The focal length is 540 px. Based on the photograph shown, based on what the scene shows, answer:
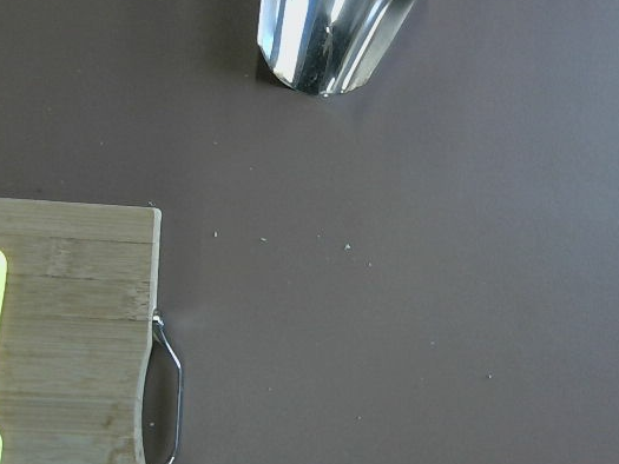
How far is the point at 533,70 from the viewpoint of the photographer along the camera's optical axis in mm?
344

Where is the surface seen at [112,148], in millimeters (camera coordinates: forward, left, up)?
(321, 118, 50)

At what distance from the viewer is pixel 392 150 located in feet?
1.11

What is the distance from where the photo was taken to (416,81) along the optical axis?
1.106 feet

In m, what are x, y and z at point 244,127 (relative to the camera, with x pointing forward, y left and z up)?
(0.328, 0.039, 0.063)

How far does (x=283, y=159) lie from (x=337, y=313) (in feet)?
0.33

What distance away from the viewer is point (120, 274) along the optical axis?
1.012ft

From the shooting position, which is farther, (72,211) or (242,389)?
(242,389)

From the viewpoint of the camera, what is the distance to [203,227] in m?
0.33

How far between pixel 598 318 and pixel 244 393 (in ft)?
0.75

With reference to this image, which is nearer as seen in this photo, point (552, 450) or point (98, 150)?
point (98, 150)

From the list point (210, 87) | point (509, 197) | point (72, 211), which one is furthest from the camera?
point (509, 197)

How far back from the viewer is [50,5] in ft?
1.03

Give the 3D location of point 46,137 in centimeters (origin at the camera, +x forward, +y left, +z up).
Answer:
(31.7, 15.6, 5.6)

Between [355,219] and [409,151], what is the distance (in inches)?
2.13

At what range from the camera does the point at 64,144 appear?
0.32m

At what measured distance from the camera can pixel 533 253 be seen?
35.0cm

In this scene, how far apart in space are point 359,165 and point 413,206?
0.04 meters

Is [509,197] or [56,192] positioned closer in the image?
[56,192]

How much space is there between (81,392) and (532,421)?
0.904 ft

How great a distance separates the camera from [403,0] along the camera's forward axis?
1.020ft

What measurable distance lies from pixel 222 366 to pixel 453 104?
0.708 ft

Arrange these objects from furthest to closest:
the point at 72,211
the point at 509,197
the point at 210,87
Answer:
1. the point at 509,197
2. the point at 210,87
3. the point at 72,211
